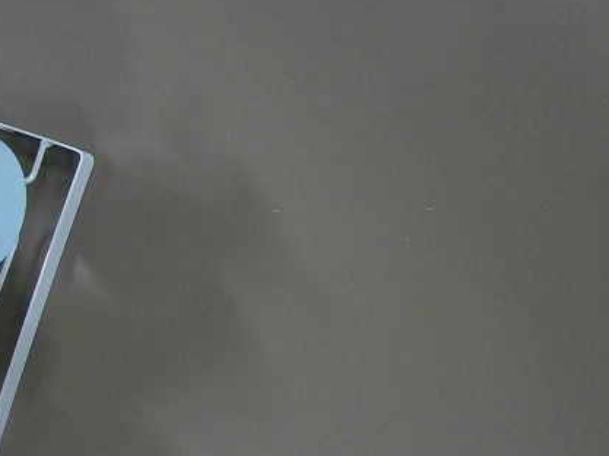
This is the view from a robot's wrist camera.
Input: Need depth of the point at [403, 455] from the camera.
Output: 14.9 inches
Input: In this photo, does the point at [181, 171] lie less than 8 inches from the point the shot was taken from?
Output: no
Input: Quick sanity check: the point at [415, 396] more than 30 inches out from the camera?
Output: no
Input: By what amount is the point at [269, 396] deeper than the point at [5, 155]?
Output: 2.3 inches
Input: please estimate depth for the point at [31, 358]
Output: 16.5 inches
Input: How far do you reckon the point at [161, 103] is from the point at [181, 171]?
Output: 1.7 inches
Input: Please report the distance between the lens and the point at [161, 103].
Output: 16.4 inches
